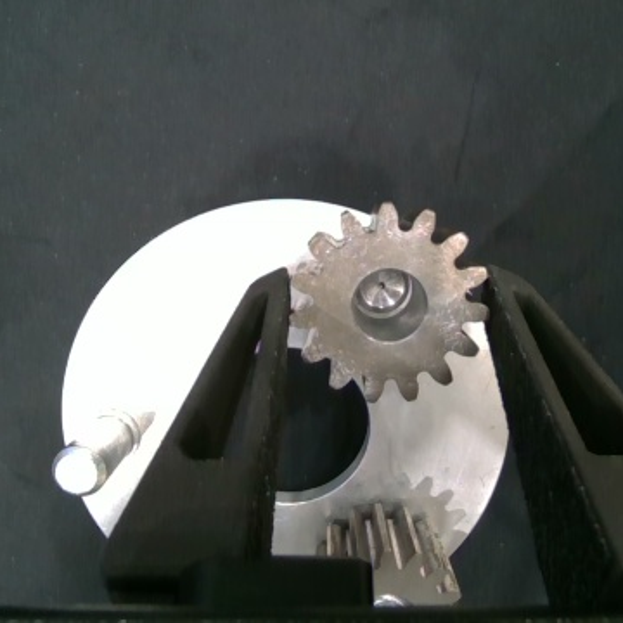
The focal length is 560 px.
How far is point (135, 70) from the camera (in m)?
0.160
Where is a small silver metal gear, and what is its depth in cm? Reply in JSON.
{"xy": [388, 308], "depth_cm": 11.5}
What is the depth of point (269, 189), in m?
0.167
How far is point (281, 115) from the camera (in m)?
0.163
